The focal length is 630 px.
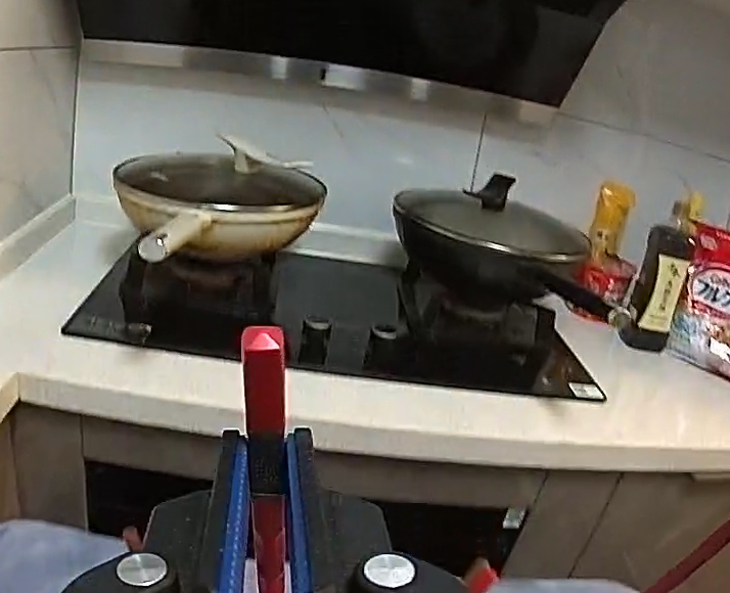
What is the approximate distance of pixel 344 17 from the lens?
38.01 inches

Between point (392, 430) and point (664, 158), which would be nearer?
point (392, 430)

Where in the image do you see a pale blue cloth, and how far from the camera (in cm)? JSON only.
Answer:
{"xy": [40, 561], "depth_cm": 47.1}

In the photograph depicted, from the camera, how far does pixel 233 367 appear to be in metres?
0.76

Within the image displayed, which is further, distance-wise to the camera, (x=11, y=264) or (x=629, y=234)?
(x=629, y=234)

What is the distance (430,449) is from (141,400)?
33.9 centimetres

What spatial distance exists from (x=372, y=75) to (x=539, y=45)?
299mm

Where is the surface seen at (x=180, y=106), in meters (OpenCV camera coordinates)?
(-0.341, -0.359, 1.111)

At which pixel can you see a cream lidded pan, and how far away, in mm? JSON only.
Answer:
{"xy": [219, 214], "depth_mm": 788}

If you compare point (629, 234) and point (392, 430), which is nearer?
point (392, 430)

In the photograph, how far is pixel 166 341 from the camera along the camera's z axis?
0.78 m

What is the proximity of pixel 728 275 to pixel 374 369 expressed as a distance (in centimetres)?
69.2

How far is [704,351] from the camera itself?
3.378ft

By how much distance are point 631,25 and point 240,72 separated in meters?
0.79

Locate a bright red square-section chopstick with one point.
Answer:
[265, 377]

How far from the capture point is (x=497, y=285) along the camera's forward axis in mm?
878

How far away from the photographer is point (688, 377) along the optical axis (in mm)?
988

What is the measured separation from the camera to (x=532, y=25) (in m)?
0.96

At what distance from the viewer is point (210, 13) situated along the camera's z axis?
0.95 m

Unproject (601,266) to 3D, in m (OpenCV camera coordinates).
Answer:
(0.455, -0.055, 1.145)
